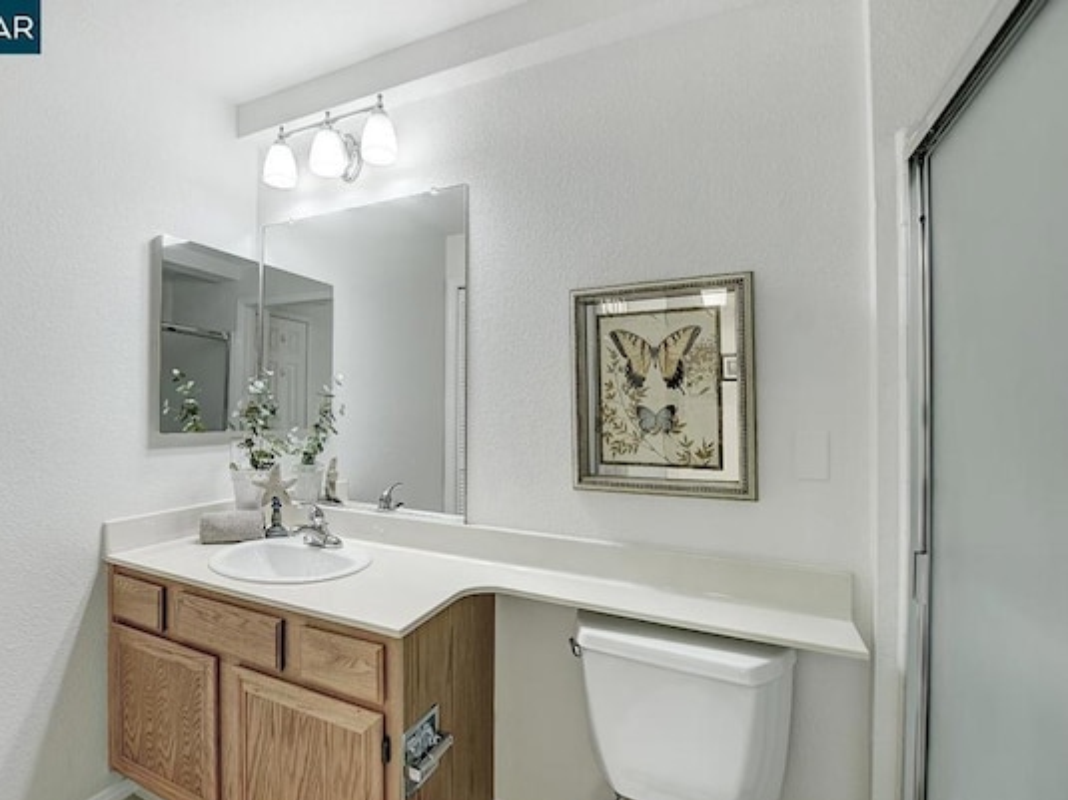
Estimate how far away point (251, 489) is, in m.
2.061
